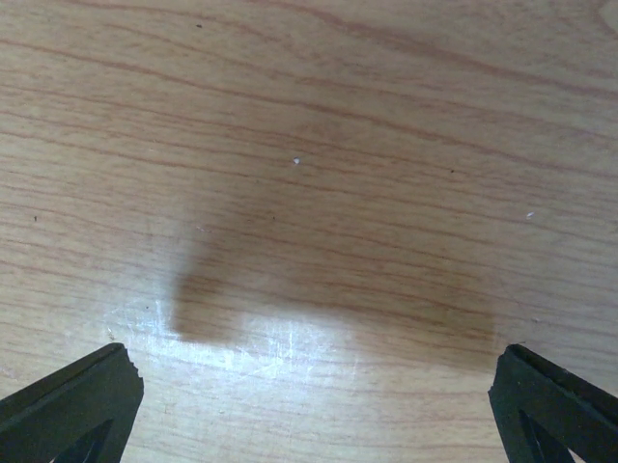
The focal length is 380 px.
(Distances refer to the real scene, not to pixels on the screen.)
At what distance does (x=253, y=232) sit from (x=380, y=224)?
0.03 m

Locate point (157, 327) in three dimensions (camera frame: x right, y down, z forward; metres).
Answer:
(-0.044, 0.028, 0.110)

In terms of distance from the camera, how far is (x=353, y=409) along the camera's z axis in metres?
0.11

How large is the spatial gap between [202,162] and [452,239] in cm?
6.7

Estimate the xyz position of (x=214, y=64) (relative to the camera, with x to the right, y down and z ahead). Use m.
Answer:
(-0.023, -0.041, 0.092)

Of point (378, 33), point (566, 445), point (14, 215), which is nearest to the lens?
point (566, 445)

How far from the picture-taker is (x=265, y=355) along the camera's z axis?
0.11 meters

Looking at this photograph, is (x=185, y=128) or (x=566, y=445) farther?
(x=185, y=128)

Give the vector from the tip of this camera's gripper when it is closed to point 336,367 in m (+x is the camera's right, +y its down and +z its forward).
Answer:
(0.007, 0.005, 0.012)

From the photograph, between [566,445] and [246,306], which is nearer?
[566,445]

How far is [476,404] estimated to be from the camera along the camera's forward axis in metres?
0.11

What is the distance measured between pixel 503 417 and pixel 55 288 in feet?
0.41

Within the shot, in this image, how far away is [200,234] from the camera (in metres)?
0.10

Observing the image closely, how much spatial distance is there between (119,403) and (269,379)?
4.1cm

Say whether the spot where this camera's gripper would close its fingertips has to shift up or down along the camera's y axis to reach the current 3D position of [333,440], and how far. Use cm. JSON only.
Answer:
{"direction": "down", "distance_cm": 2.9}

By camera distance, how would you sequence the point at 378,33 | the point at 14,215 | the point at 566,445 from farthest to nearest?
the point at 14,215 > the point at 378,33 > the point at 566,445

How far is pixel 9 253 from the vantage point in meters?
0.11

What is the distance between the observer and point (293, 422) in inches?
4.45

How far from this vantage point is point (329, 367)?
108 mm

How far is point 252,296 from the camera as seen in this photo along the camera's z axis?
0.345 feet

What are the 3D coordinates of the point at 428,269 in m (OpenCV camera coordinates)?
(0.031, 0.010, 0.098)

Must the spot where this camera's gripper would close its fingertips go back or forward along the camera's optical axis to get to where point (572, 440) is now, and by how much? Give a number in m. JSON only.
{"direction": "back", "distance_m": 0.030}

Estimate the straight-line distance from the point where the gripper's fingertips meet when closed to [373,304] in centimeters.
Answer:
2.2

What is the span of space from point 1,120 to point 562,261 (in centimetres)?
15.2

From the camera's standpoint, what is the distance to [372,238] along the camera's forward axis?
0.321ft

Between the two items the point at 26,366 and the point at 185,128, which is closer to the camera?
the point at 185,128

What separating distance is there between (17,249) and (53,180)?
0.03 metres
